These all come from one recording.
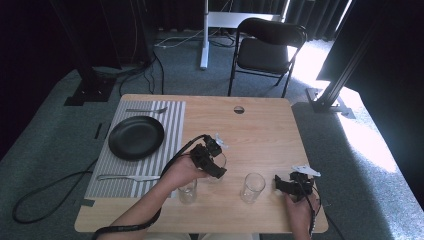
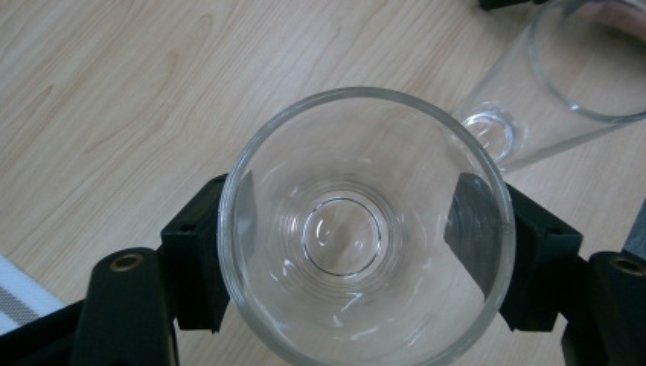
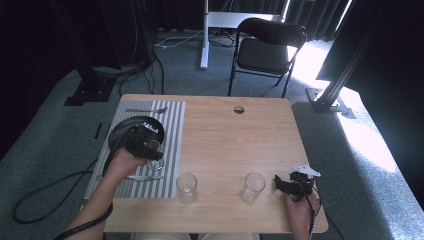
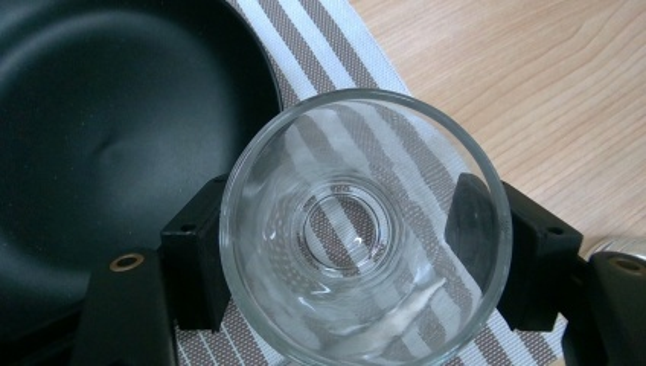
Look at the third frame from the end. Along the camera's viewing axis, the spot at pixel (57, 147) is 24 cm out.
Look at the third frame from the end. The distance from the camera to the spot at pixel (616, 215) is 23 cm.
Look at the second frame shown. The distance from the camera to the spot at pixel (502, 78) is 16 cm.
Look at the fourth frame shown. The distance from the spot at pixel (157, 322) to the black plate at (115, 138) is 17 cm.
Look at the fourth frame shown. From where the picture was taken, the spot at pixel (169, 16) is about 19 cm away.
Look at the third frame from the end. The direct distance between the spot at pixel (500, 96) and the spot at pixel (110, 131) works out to 26 cm.
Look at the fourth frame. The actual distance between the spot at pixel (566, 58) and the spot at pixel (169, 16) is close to 24 cm.
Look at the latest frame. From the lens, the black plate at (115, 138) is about 19 cm away.
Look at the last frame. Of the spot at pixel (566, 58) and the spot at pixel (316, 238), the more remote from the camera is the spot at pixel (566, 58).
